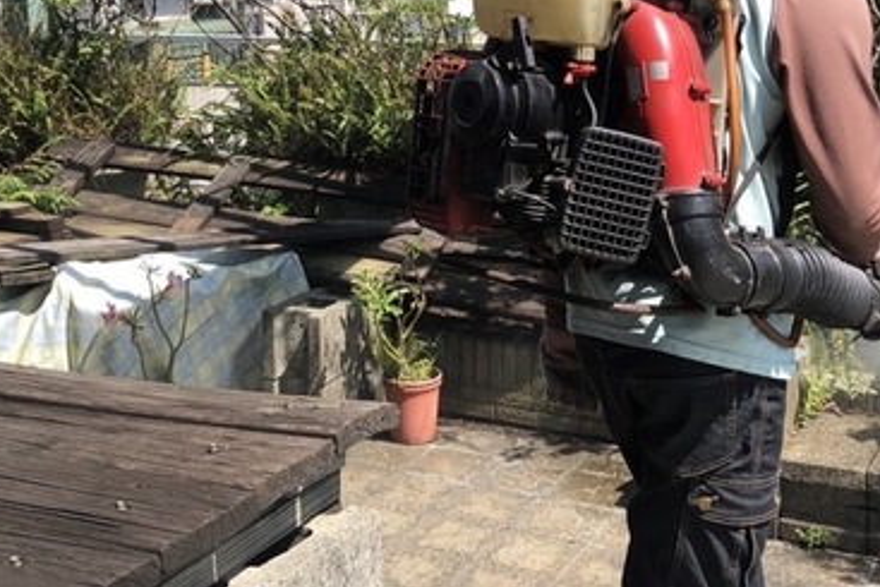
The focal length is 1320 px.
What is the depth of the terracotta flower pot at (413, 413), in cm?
479.3
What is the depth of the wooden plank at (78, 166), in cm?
641.0
